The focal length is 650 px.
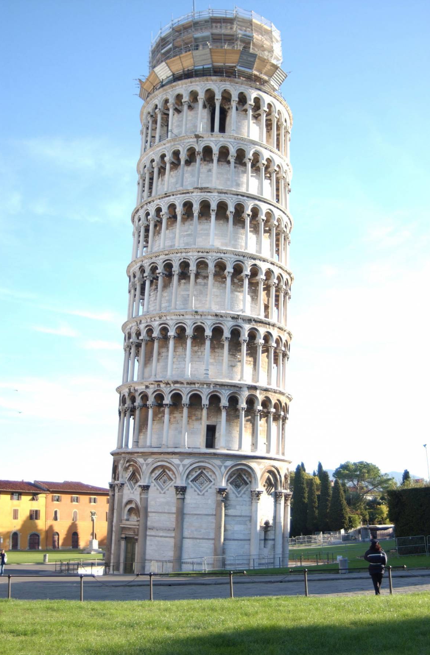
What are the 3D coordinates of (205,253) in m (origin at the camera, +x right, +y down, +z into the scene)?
(-0.64, -5.05, 44.04)

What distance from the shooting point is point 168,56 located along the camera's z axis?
52519 mm

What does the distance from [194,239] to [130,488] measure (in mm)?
17302

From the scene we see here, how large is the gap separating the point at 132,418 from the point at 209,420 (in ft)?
19.5

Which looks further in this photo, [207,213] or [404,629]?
[207,213]

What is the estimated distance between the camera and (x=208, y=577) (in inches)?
1288

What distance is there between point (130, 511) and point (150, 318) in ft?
42.2

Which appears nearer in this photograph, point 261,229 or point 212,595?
point 212,595

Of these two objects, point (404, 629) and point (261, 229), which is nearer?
point (404, 629)

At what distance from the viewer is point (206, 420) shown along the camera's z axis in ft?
136

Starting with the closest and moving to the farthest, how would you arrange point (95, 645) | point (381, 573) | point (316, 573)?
point (95, 645)
point (381, 573)
point (316, 573)

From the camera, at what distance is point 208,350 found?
42158mm

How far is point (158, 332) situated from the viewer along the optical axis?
43482mm

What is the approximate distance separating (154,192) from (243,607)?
3575cm

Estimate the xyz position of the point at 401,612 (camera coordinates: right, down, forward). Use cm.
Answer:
(458, 698, 1583)

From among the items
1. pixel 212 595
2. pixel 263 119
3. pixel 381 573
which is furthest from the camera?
pixel 263 119

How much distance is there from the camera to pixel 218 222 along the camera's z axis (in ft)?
150

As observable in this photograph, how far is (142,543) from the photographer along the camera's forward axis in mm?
40231

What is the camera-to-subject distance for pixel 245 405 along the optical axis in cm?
4205

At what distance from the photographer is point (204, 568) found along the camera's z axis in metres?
38.3

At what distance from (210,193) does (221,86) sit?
8.56 meters

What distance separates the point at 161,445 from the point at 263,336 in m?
9.97

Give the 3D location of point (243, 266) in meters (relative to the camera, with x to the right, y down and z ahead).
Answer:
(1.98, -4.16, 44.40)
